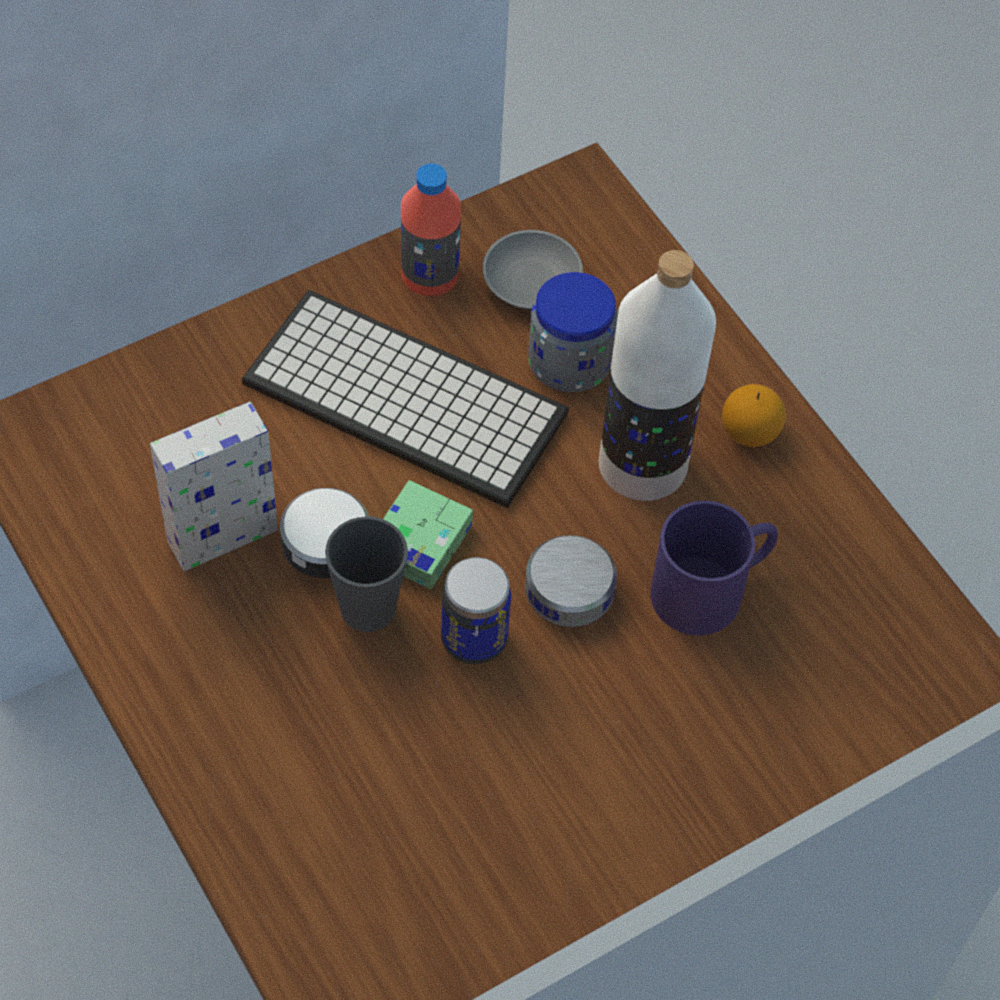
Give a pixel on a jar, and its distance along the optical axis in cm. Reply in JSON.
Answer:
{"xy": [572, 332], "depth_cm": 208.0}

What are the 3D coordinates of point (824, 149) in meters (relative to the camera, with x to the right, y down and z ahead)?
(0.544, -0.588, 3.599)

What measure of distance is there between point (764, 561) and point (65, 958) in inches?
48.09

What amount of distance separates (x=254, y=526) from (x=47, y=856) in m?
1.02

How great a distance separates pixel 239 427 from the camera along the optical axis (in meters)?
1.92

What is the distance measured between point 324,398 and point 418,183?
231 mm

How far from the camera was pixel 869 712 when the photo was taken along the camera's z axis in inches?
77.85

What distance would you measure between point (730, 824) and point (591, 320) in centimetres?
51.0

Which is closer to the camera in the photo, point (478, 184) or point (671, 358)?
point (671, 358)

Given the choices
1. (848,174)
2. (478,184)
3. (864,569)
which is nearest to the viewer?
(864,569)

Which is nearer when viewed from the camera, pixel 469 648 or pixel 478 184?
pixel 469 648

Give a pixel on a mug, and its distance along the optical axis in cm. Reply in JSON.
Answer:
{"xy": [705, 554], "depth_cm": 204.9}

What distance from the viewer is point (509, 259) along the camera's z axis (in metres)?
2.24

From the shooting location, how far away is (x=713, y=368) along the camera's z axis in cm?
218.4

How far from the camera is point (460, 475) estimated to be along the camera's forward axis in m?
2.09

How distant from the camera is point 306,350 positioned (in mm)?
2157

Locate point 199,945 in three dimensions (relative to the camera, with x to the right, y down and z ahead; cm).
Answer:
(-39.3, 58.3, 280.7)

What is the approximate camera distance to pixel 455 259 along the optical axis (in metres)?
2.19

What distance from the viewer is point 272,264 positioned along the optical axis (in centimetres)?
255.5
